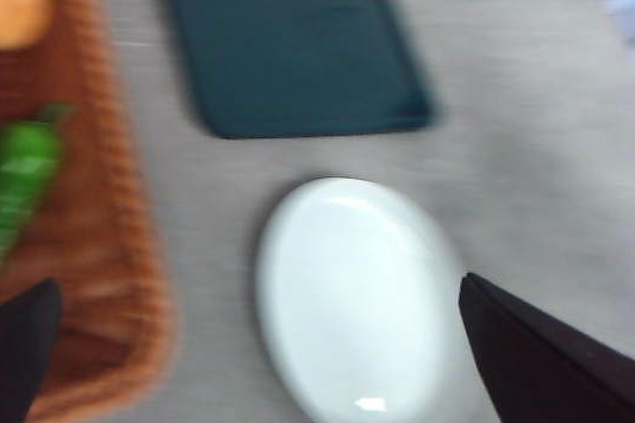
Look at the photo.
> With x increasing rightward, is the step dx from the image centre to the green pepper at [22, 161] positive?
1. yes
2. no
2
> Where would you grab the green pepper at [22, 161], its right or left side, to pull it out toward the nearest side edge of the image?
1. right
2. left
2
